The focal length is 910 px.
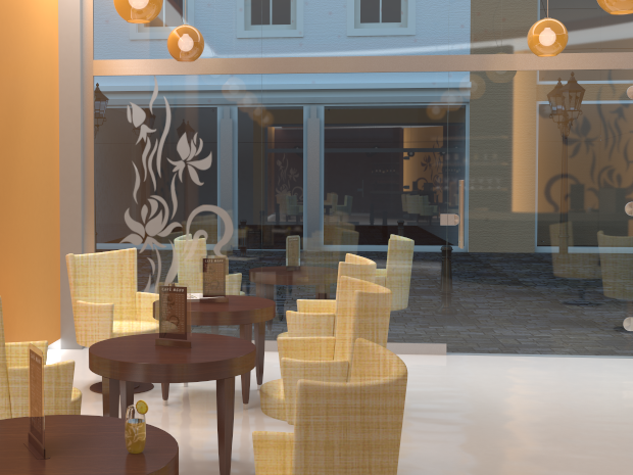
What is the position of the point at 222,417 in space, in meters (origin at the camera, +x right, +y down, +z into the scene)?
(-0.46, 0.88, 4.43)

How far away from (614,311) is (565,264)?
1.91 ft

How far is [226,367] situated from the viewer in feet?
14.5

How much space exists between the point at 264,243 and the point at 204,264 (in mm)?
1807

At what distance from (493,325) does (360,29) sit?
113 inches

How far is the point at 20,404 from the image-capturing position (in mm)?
4164

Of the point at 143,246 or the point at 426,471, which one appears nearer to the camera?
the point at 426,471

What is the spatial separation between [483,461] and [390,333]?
309cm

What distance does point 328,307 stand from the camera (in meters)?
6.64

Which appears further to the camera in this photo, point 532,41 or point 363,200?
point 363,200

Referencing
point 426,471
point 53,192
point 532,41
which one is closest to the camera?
point 426,471

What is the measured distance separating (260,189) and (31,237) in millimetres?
2072

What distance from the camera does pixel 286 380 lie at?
4451 millimetres

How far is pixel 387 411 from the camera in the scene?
260cm

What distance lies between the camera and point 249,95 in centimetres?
807

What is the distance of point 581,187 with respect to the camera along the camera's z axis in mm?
8086

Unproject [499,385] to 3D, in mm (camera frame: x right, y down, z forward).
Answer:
(1373, 1114, 7015)

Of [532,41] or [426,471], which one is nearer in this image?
[426,471]

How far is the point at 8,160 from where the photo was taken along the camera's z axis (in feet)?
22.1

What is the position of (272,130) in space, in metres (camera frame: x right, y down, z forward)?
(-0.40, -0.96, 8.09)

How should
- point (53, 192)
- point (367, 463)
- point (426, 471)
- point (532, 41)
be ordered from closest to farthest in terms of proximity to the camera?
point (367, 463)
point (426, 471)
point (532, 41)
point (53, 192)

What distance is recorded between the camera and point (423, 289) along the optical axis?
816 centimetres

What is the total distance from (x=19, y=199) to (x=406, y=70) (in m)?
3.50
